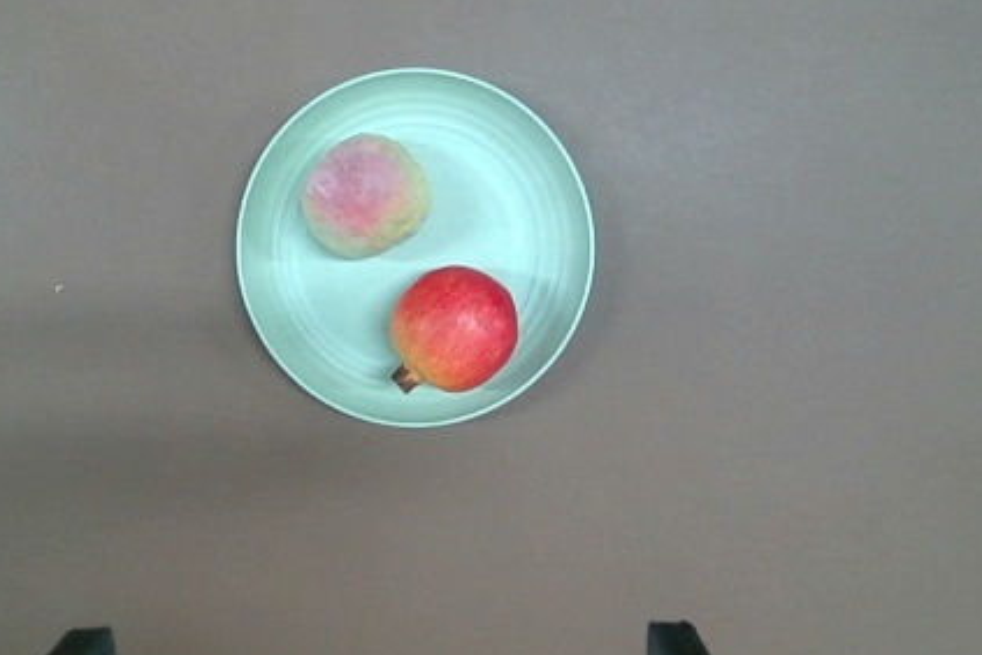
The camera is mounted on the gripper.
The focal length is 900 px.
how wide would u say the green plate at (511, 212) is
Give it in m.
0.227
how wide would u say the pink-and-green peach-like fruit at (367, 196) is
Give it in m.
0.074
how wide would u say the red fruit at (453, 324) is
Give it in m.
0.075
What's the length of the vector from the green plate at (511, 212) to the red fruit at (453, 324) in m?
0.101
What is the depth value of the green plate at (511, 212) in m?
0.583
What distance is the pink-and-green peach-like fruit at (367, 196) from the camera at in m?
0.520
